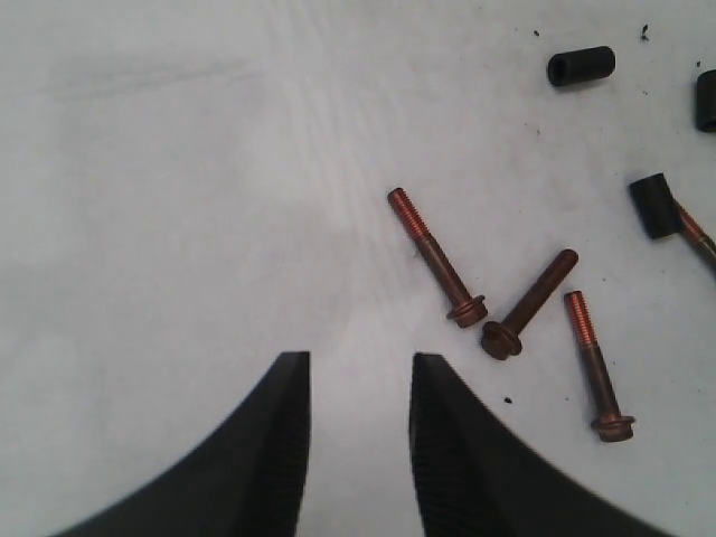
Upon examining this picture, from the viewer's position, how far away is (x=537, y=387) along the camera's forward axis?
10.59 inches

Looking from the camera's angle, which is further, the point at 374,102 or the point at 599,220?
the point at 599,220

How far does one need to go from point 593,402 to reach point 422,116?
0.17 meters

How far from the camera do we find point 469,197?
0.918 ft

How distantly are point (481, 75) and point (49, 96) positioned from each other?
0.678 ft

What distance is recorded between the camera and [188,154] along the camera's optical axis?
0.24 m

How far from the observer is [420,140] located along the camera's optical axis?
27.8 cm

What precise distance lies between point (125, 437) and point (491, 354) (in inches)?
6.29

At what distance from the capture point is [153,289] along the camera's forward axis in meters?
0.23

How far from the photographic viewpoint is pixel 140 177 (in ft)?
0.77

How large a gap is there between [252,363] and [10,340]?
8.9 centimetres

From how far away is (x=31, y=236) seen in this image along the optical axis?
0.710 feet

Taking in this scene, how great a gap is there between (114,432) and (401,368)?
4.69 inches

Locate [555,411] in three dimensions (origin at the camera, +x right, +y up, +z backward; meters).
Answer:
(0.095, -0.081, -0.269)

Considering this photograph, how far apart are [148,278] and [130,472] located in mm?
74

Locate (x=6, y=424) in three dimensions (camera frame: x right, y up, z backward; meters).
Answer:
(-0.127, -0.065, -0.201)

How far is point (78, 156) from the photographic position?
228mm

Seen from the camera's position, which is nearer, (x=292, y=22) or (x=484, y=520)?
(x=484, y=520)

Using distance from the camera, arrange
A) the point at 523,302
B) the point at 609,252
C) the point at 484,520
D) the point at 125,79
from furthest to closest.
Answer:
1. the point at 609,252
2. the point at 523,302
3. the point at 125,79
4. the point at 484,520

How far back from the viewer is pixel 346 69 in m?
0.27

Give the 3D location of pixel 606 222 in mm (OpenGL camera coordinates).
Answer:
(135, 12, -303)

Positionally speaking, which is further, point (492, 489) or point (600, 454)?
point (600, 454)

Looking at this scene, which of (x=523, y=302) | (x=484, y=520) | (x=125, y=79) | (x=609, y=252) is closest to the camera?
(x=484, y=520)
